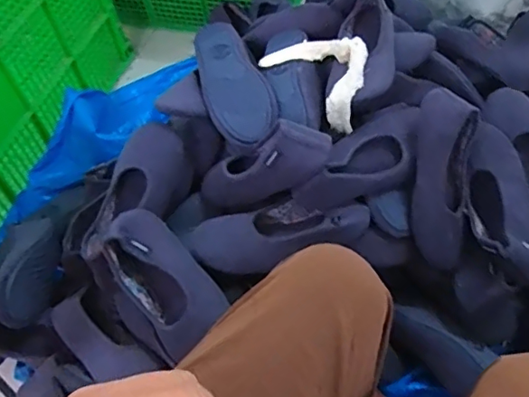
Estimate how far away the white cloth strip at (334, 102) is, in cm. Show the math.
Edges: (258, 62), (366, 62)
Physical span across the line of sight ≈ 16.9 cm
Span in pixels = 366 - 258 = 108 px
Focal length ≈ 540 px
Distance from the camera = focal length × physical span / span in pixels = 540 × 16.9 / 108 = 84.5 cm
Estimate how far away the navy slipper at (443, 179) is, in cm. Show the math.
Edges: (453, 92), (430, 264)
Physical span across the line of sight ≈ 25.4 cm
Span in pixels = √((453 - 430)² + (264 - 92)²) = 174 px
Distance from the camera = focal length × physical span / span in pixels = 540 × 25.4 / 174 = 78.8 cm
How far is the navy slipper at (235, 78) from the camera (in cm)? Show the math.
Edges: (198, 32), (264, 140)
Physical span across the line of sight ≈ 20.2 cm
Span in pixels = √((264 - 198)² + (140 - 32)²) = 127 px
Distance from the camera = focal length × physical span / span in pixels = 540 × 20.2 / 127 = 85.9 cm
